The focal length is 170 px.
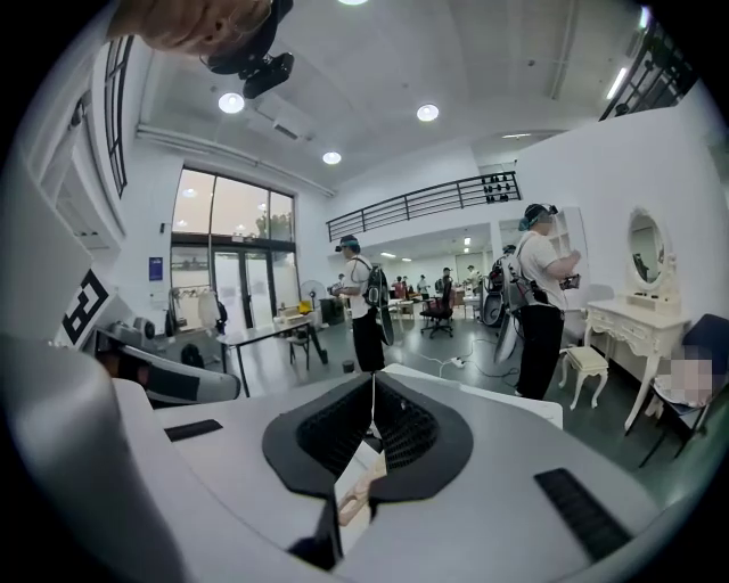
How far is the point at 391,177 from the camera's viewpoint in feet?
15.003

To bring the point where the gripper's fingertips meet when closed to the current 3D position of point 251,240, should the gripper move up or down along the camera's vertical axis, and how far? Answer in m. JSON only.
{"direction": "up", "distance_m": 1.306}

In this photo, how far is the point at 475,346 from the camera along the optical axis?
2.341m

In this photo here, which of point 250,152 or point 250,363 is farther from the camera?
point 250,152

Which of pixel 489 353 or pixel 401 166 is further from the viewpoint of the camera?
pixel 401 166

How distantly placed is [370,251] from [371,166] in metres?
2.718

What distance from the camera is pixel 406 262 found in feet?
18.291

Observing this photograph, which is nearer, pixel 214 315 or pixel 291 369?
pixel 291 369

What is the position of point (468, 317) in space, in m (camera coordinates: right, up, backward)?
(2.386, -0.681, -3.872)

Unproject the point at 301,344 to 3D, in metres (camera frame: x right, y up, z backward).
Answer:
(-1.048, -0.826, -2.407)

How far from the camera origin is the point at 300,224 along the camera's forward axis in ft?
15.999

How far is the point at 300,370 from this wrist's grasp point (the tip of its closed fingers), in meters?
2.665

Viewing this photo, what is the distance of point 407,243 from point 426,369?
3695mm

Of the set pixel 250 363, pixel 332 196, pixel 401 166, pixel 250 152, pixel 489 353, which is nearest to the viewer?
pixel 489 353

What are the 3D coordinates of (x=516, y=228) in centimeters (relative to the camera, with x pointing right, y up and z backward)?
(341.1, 143.9, -321.2)

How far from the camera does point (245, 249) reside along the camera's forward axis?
3727 mm

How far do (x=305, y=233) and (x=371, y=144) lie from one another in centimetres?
328.0

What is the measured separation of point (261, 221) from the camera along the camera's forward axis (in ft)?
13.349

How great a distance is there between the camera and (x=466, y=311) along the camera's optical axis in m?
3.920

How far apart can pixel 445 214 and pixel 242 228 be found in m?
5.172

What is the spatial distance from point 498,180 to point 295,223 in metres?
5.741

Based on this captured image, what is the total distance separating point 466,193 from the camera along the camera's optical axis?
12.117 feet

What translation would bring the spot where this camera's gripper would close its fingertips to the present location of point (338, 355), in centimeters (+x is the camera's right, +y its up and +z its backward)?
(-53.2, -105.2, -261.8)

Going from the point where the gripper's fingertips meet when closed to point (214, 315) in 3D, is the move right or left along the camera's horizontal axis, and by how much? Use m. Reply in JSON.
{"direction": "left", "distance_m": 3.116}

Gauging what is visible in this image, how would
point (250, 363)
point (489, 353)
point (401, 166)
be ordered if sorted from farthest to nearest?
point (401, 166) → point (250, 363) → point (489, 353)

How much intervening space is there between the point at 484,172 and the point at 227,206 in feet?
21.576

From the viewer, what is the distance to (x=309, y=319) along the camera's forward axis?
2.384 m
